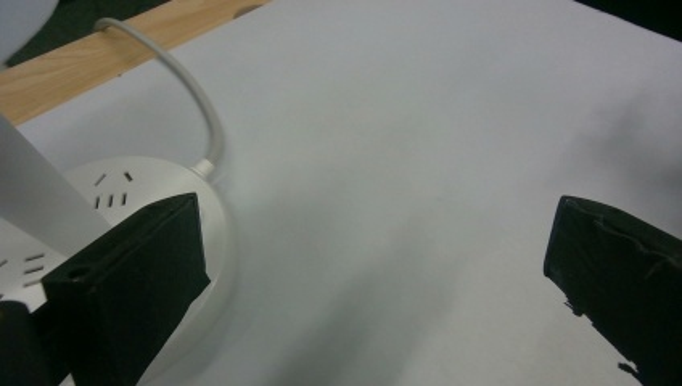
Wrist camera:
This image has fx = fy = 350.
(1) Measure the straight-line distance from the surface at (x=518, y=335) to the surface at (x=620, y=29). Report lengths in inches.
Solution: 13.4in
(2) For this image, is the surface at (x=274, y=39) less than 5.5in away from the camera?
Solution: no
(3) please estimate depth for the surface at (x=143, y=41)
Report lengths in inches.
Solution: 11.3in
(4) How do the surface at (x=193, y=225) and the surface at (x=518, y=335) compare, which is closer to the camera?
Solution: the surface at (x=193, y=225)
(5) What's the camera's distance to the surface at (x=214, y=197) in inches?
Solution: 7.3in
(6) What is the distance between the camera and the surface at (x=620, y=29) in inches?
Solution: 13.6in
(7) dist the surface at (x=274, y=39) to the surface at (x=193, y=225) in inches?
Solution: 10.5in
